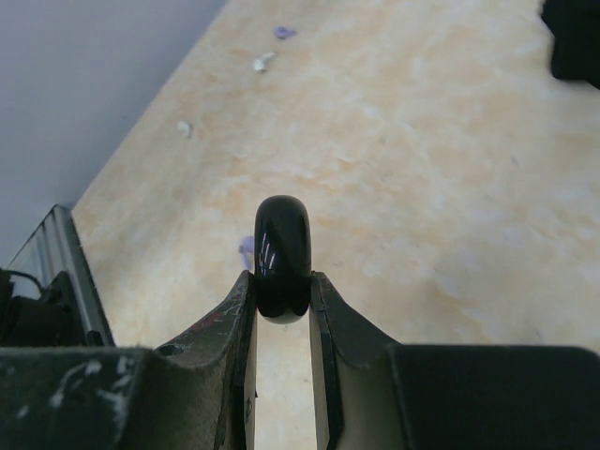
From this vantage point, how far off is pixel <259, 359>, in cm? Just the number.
29.4
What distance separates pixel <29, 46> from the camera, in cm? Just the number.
56.5
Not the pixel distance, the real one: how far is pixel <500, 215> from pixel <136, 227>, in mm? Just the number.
432
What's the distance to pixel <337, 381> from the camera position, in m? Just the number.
0.065
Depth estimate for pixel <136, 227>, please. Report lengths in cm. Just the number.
49.0
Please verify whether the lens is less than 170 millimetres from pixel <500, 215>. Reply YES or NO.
NO
